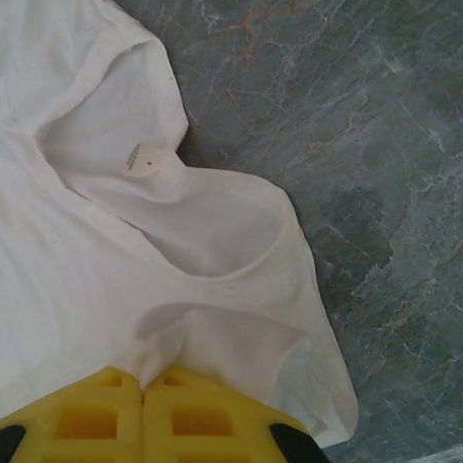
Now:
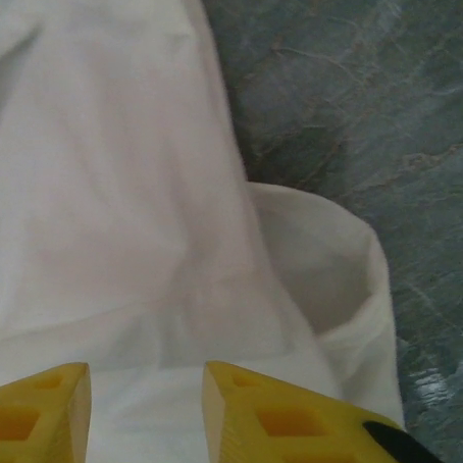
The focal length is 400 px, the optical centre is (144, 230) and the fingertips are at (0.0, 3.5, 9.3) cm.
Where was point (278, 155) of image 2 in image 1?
[237, 154]
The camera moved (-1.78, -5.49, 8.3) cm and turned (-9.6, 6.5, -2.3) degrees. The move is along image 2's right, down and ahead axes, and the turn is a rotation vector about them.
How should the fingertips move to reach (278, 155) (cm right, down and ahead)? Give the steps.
In image 1: (237, 154)
Lens distortion: small
Without the rotation = (237, 154) rotated by (9.6, -6.5, 2.3) degrees = (198, 87)
Parallax in x = 198 - 278 = -80 px
Pixels from centre = 198 - 144 = 54 px
Depth = (focal length * move right - pixels from centre * move ahead) / parallax = (400 * (-1.78) - 54 * 8.3) / (-80) = (-712 - 448.2) / (-80) = -1160.2 / (-80) = 14.5 cm
Right of the camera = (x - centre x) * depth / focal length = (278 - 144) * 14.5 / 400 = 4.9 cm
Down from the camera = (y - centre y) * depth / focal length = (155 - 230) * 14.5 / 400 = -2.7 cm
Offset = (right, down, depth) - fingertips = (4.9, -2.7, 14.5) - (0.0, 3.5, 9.3) = (4.9, -6.2, 5.2) cm
Between the fingers? no
